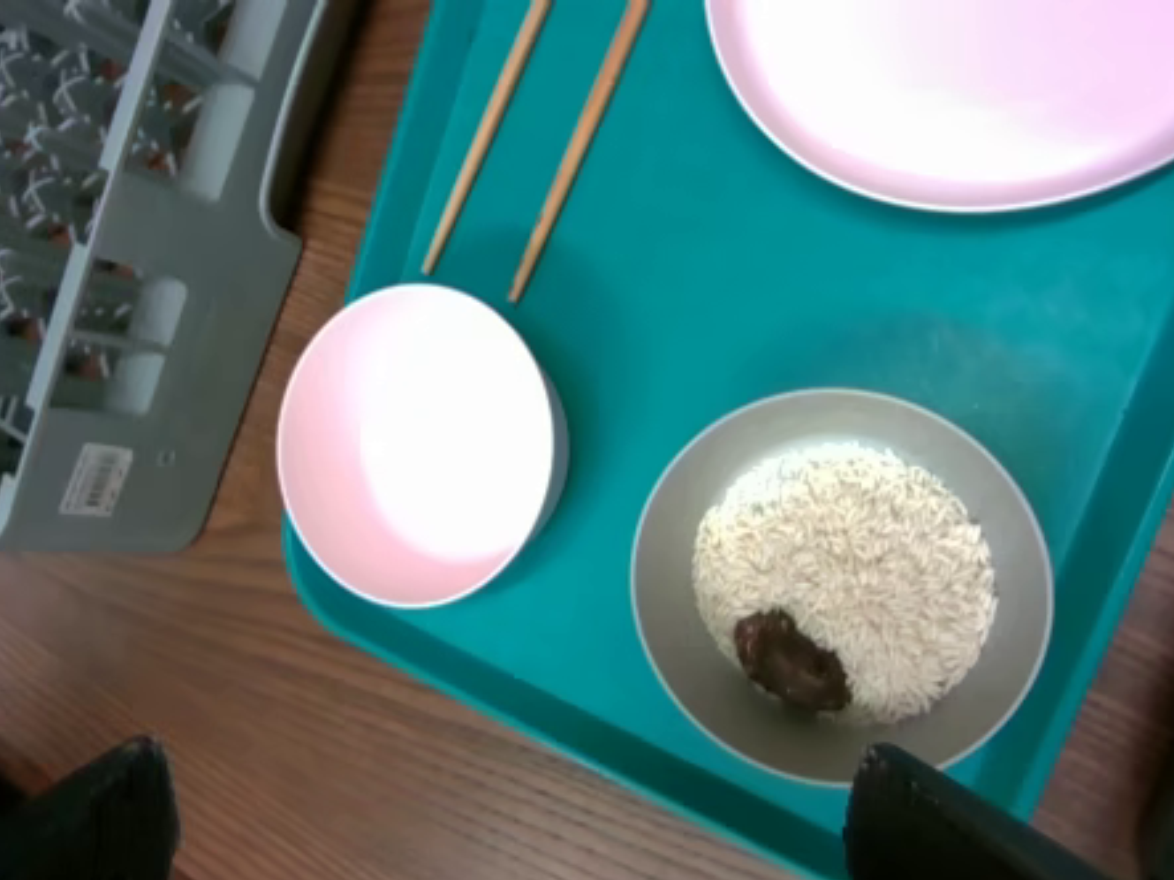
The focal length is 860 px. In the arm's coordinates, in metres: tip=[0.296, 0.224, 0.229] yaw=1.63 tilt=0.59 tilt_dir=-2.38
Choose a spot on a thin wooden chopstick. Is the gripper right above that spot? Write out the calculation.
Thin wooden chopstick: pixel (616, 56)
Going straight down, the gripper lands at: (763, 585)
Offset right in the image ≈ -0.057 m
Offset up in the image ≈ 0.200 m
Image right, in the arm's axes = (cos(yaw), sin(yaw)) = (cos(1.63), sin(1.63)) = (-0.059, 0.998)
Image up, in the arm's axes = (-sin(yaw), cos(yaw)) = (-0.998, -0.059)
Move = offset right × image right + offset up × image up = -0.057 × (-0.059, 0.998) + 0.200 × (-0.998, -0.059) = (-0.196, -0.069) m
Goal = tip + move = (0.296, 0.224) + (-0.196, -0.069) = (0.100, 0.155) m
Distance to move = √((-0.196)² + (-0.069)²) = 0.208 m
Lined up (within 0.02 m)? 0.208 ≥ 0.02, so no
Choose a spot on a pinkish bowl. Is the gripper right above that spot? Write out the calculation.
Pinkish bowl: pixel (422, 428)
Going straight down, the gripper lands at: (763, 585)
Offset right in the image ≈ -0.138 m
Offset up in the image ≈ 0.057 m
Image right, in the arm's axes = (cos(yaw), sin(yaw)) = (cos(1.63), sin(1.63)) = (-0.059, 0.998)
Image up, in the arm's axes = (-sin(yaw), cos(yaw)) = (-0.998, -0.059)
Move = offset right × image right + offset up × image up = -0.138 × (-0.059, 0.998) + 0.057 × (-0.998, -0.059) = (-0.049, -0.141) m
Goal = tip + move = (0.296, 0.224) + (-0.049, -0.141) = (0.247, 0.083) m
Distance to move = √((-0.049)² + (-0.141)²) = 0.149 m
Lined up (within 0.02 m)? 0.149 ≥ 0.02, so no
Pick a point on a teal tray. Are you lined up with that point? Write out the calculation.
Teal tray: pixel (735, 287)
Going straight down, the gripper lands at: (763, 585)
Offset right in the image ≈ -0.012 m
Offset up in the image ≈ 0.107 m
Image right, in the arm's axes = (cos(yaw), sin(yaw)) = (cos(1.63), sin(1.63)) = (-0.059, 0.998)
Image up, in the arm's axes = (-sin(yaw), cos(yaw)) = (-0.998, -0.059)
Move = offset right × image right + offset up × image up = -0.012 × (-0.059, 0.998) + 0.107 × (-0.998, -0.059) = (-0.106, -0.018) m
Goal = tip + move = (0.296, 0.224) + (-0.106, -0.018) = (0.190, 0.206) m
Distance to move = √((-0.106)² + (-0.018)²) = 0.108 m
Lined up (within 0.02 m)? 0.108 ≥ 0.02, so no
